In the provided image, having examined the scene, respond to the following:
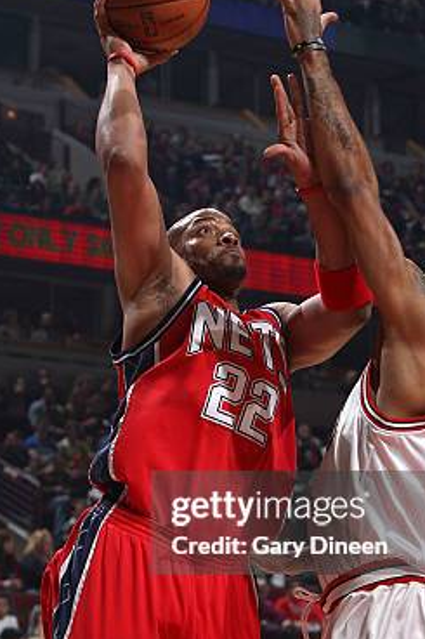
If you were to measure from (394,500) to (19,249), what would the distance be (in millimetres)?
17732

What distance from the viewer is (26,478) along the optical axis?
16.0 m

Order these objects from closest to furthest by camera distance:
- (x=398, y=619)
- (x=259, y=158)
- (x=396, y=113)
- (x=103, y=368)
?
(x=398, y=619), (x=103, y=368), (x=259, y=158), (x=396, y=113)

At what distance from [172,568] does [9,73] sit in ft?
75.6

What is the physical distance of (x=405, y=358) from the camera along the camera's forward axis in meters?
3.69

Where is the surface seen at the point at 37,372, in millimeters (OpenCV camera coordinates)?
(-2488, 752, 20261)

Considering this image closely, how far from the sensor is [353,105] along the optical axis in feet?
99.4

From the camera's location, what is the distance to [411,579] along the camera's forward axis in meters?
3.75

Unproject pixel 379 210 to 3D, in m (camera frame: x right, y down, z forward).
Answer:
(0.43, -0.28, 3.72)

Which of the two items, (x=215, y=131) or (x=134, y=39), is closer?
(x=134, y=39)

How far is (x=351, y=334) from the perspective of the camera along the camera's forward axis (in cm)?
439

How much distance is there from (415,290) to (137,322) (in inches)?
32.8

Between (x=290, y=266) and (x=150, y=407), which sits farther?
(x=290, y=266)

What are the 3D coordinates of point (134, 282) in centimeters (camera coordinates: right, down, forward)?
(-22, -10, 402)

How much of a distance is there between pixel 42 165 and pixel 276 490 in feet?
63.3

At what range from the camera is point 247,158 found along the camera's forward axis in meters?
25.0

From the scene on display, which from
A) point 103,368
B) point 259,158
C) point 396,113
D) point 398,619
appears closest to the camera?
point 398,619

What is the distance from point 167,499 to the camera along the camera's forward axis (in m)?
3.99

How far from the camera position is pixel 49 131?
2435 centimetres

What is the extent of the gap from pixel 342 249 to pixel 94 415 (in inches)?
571

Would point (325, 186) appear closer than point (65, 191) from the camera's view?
Yes

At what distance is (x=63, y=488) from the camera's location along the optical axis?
616 inches

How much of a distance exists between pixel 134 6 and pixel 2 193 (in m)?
17.4
